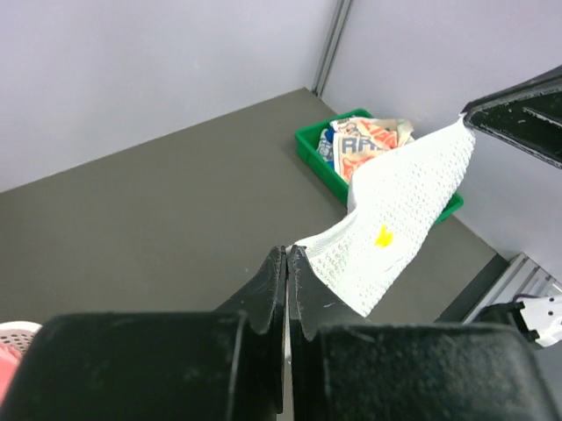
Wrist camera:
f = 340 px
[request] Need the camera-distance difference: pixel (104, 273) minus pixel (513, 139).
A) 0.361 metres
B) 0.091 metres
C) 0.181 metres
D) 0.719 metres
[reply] A)
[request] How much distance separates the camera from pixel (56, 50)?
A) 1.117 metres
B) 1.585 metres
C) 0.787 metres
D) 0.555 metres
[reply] D)
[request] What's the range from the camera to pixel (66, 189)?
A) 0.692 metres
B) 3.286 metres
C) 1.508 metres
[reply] A)
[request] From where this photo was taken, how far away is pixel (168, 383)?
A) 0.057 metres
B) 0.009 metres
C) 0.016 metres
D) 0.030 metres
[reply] D)
